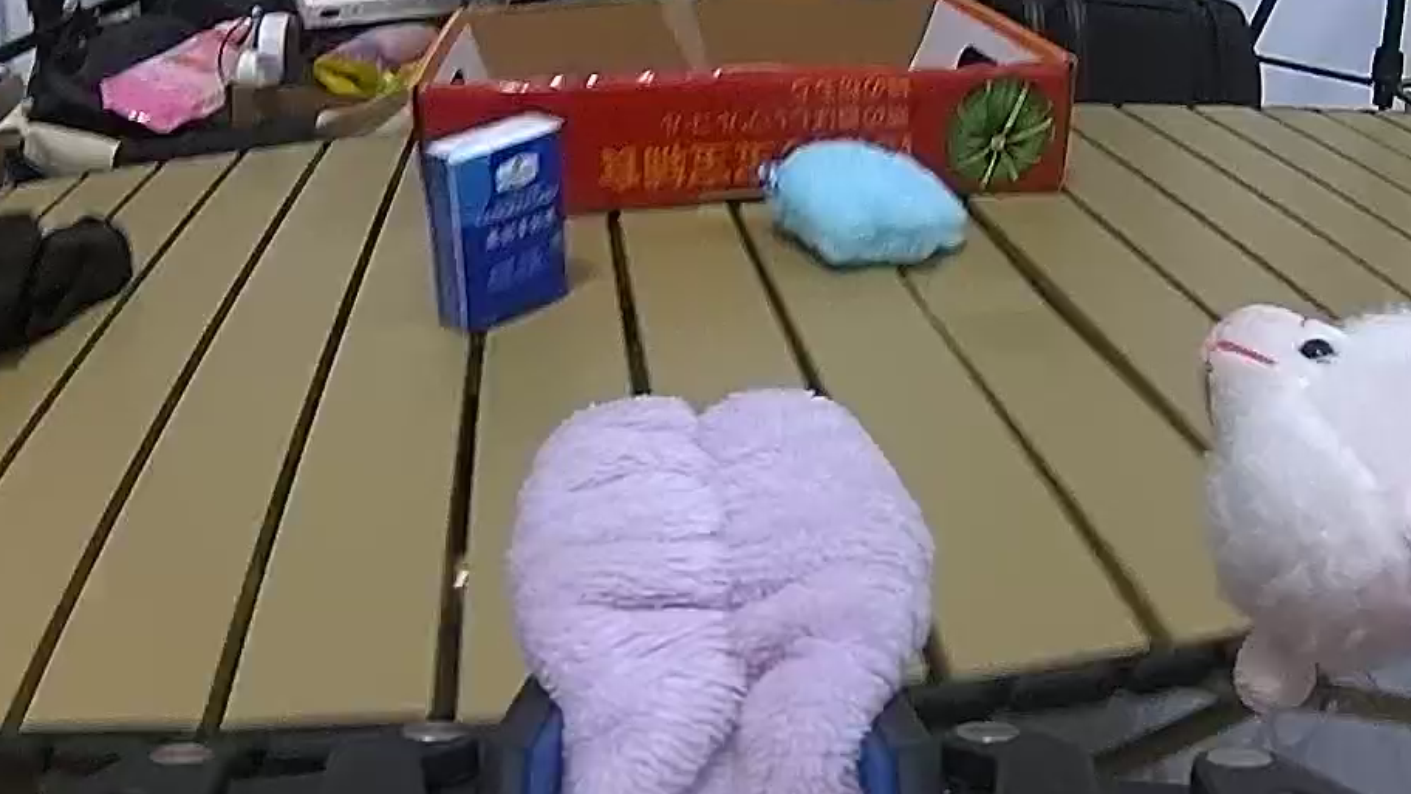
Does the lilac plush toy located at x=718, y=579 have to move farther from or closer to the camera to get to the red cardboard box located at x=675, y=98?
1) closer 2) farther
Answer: 2)
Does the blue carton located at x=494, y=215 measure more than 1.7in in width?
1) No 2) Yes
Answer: 2)
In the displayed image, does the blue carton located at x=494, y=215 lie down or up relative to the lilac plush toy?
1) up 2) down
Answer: 1)
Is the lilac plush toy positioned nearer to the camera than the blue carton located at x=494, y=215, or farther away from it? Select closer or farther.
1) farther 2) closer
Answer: 2)
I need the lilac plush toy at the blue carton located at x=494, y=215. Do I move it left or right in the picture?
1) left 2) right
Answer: 1)
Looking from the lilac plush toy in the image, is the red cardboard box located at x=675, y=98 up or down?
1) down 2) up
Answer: 2)
